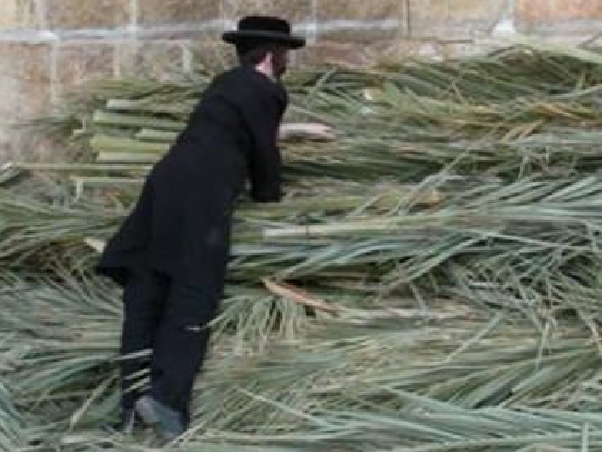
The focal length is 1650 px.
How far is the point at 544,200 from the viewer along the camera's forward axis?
581 centimetres

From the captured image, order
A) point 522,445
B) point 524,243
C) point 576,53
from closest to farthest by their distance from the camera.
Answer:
point 522,445 → point 524,243 → point 576,53

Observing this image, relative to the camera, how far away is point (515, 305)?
17.8 feet

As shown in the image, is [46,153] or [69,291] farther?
[46,153]

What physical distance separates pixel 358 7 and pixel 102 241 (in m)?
1.88

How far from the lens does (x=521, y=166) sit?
19.8 ft

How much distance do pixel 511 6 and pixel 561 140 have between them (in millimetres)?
1401

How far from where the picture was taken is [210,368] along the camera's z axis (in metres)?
5.50

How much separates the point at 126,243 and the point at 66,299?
516mm

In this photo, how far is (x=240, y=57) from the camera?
609cm

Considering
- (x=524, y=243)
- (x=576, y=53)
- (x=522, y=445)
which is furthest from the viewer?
(x=576, y=53)

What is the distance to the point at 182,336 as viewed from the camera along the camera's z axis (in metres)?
5.42

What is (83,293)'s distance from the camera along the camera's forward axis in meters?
6.13

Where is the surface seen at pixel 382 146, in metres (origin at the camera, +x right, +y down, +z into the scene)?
(0.31, -0.30, 6.30)

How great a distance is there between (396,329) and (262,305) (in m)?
0.51

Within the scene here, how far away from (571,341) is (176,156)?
152 cm

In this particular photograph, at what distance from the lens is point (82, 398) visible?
18.5 feet

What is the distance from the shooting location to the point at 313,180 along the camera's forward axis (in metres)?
6.34

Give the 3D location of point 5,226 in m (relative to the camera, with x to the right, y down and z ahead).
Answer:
(-1.11, 0.00, 6.24)

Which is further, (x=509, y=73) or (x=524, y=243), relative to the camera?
(x=509, y=73)

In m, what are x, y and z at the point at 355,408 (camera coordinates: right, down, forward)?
(0.16, 0.55, 5.03)

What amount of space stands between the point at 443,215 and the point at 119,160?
1.57 metres

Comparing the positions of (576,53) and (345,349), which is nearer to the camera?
(345,349)
